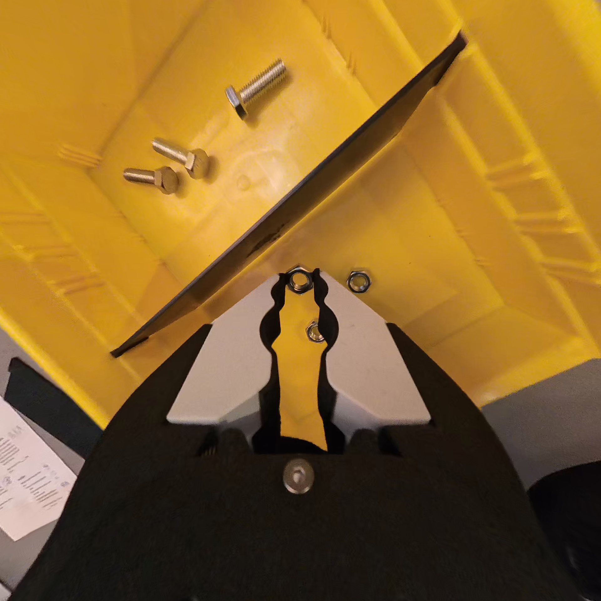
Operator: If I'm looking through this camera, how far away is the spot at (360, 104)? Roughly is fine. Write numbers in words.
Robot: Fifteen centimetres.
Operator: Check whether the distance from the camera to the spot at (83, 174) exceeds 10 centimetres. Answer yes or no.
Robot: Yes.
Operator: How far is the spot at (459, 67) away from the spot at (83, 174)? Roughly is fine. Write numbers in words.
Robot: Twenty-four centimetres.
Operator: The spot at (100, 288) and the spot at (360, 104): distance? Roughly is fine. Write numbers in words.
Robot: Nineteen centimetres.
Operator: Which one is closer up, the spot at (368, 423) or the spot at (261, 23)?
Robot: The spot at (368, 423).
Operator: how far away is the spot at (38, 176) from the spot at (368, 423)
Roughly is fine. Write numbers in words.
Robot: Twenty-three centimetres.
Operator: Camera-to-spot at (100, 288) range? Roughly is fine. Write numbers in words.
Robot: Fifteen centimetres.
